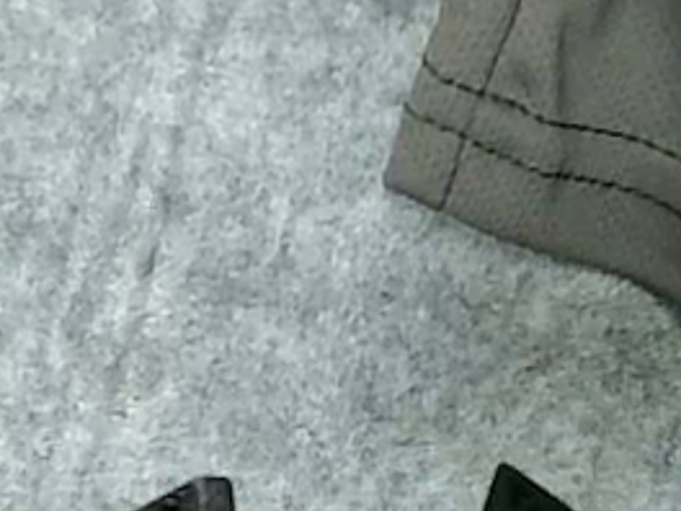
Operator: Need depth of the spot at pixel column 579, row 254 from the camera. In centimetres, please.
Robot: 16.1
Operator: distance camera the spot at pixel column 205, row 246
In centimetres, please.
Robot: 16.2
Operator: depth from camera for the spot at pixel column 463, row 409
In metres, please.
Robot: 0.166
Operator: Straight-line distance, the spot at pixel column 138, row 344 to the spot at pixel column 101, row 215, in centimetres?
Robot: 1.9
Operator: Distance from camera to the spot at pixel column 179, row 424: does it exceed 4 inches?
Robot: Yes
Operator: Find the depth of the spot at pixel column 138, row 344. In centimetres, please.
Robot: 16.5
